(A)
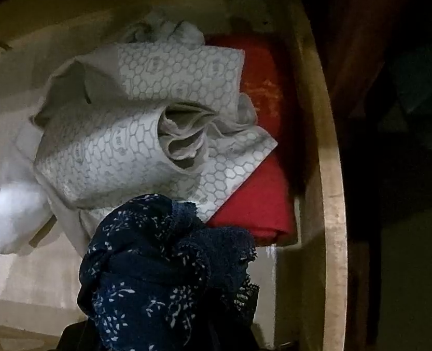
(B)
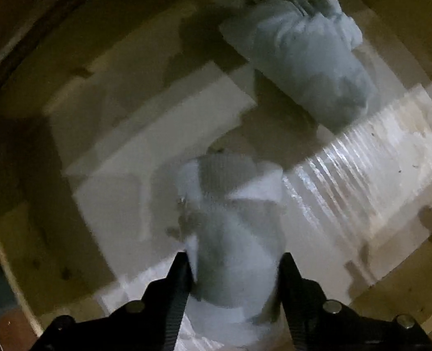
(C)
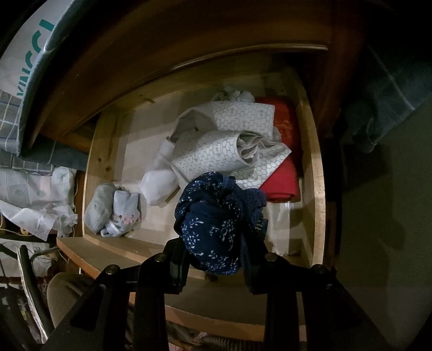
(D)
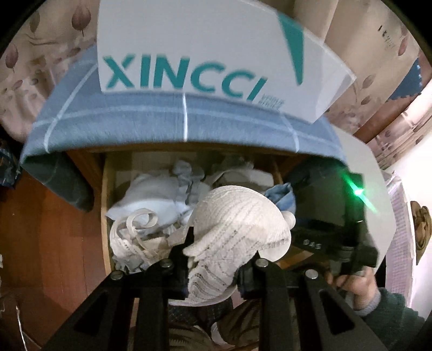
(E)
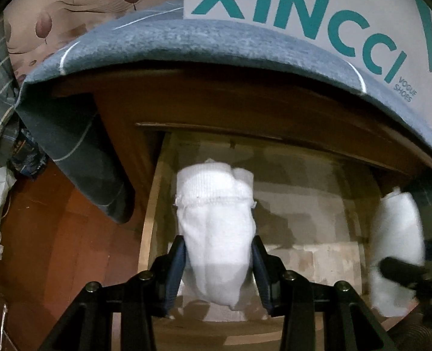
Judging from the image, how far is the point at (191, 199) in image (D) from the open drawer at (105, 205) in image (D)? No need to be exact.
Just about 0.15m.
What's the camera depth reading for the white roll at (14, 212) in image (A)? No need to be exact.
Roughly 0.18m from the viewpoint.
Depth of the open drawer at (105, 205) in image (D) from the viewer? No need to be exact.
The depth is 0.23m.
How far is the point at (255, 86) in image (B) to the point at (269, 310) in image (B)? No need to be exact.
0.14m or so.
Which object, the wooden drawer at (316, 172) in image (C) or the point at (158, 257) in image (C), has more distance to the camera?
The wooden drawer at (316, 172) in image (C) lies farther out.
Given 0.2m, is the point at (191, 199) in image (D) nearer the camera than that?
No
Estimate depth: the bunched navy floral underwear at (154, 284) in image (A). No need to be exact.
0.09m.
